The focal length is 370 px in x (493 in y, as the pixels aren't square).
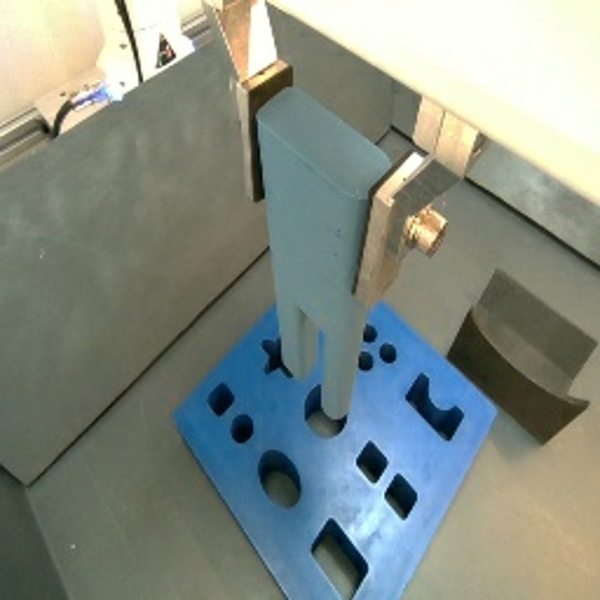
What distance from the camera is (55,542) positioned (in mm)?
357

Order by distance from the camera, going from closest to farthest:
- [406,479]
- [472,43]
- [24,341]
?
[472,43], [406,479], [24,341]

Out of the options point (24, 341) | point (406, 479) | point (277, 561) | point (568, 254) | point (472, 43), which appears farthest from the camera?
point (568, 254)

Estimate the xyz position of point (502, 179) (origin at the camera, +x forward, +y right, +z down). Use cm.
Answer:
(54.5, 31.4, -13.9)

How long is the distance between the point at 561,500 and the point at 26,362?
549mm

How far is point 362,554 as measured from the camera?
12.02 inches

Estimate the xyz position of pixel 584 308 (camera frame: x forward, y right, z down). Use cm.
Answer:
(47.0, 37.8, 0.5)

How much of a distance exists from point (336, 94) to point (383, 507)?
42.2 centimetres

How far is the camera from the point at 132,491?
377mm

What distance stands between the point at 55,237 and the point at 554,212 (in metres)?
0.627

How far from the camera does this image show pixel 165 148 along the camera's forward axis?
16.77 inches

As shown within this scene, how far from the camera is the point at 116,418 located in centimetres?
41.3

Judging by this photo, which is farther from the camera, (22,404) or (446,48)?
(22,404)

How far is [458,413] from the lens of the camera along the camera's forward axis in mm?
365

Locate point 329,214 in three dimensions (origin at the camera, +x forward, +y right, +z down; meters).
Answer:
(0.132, 0.013, -0.024)

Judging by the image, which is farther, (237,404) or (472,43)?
(237,404)

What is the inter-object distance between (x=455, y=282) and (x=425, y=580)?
11.04 inches

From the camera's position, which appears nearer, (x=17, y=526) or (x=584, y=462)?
(x=17, y=526)

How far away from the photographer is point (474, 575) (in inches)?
13.35

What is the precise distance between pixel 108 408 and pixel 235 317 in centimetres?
16.6

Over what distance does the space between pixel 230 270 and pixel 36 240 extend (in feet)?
0.711

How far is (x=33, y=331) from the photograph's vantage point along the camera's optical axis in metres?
0.367

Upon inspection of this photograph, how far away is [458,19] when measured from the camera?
0.227ft
